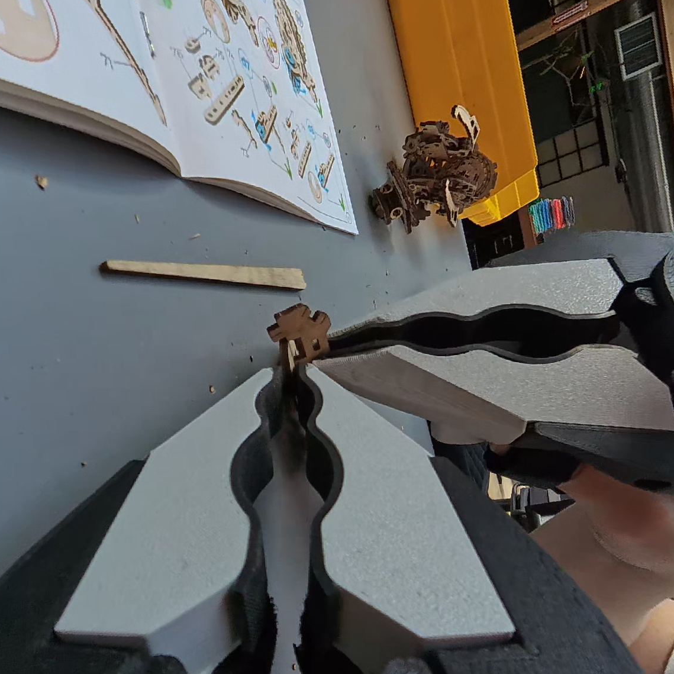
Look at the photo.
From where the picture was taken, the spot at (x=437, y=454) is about 346 millimeters away.
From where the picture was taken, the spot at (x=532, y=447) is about 141 millimeters away.
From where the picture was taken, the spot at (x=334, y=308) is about 240 millimeters away.
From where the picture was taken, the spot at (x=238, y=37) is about 196 millimeters away.
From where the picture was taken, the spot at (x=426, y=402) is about 144 millimeters away.
